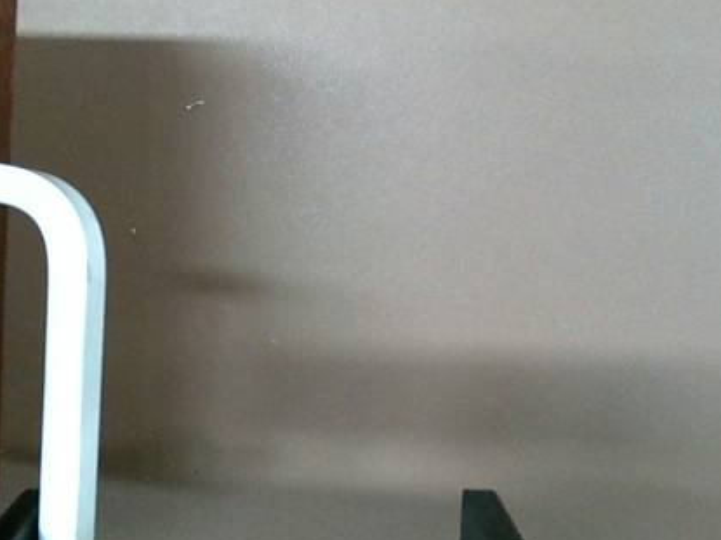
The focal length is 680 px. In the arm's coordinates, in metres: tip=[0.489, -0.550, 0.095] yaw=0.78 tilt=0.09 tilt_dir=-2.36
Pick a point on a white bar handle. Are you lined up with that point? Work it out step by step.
White bar handle: at (68, 226)
Going straight down, the gripper lands at: (306, 386)
Offset right in the image ≈ -0.030 m
Offset up in the image ≈ 0.071 m
Image right, in the arm's axes = (cos(yaw), sin(yaw)) = (cos(0.78), sin(0.78)) = (0.711, 0.703)
Image up, in the arm's axes = (-sin(yaw), cos(yaw)) = (-0.703, 0.711)
Move = offset right × image right + offset up × image up = -0.030 × (0.711, 0.703) + 0.071 × (-0.703, 0.711) = (-0.071, 0.029) m
Goal = tip + move = (0.489, -0.550) + (-0.071, 0.029) = (0.418, -0.521) m
Distance to move = √((-0.071)² + 0.029²) = 0.077 m
Lined up (within 0.02 m)? 0.077 ≥ 0.02, so no
